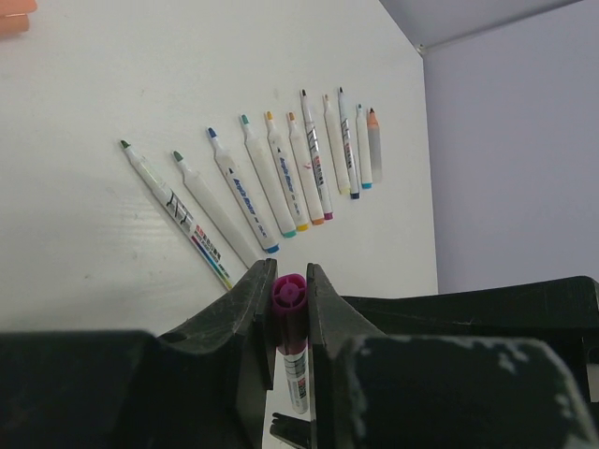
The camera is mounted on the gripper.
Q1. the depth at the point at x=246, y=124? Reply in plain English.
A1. The camera is separated from the point at x=246, y=124 by 29.1cm.

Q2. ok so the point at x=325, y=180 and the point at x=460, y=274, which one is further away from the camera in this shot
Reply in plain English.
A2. As for the point at x=325, y=180 and the point at x=460, y=274, the farther away is the point at x=460, y=274.

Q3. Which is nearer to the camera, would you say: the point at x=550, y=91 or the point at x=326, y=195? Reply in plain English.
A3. Between the point at x=326, y=195 and the point at x=550, y=91, the nearer to the camera turns out to be the point at x=326, y=195.

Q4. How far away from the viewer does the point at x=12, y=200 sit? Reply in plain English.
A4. The image puts the point at x=12, y=200 at a depth of 16.5cm.

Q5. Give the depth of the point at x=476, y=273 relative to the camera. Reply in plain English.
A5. The point at x=476, y=273 appears at a camera distance of 75.1cm.

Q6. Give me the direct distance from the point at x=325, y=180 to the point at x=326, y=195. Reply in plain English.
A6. The Euclidean distance from the point at x=325, y=180 to the point at x=326, y=195 measures 1.7cm.

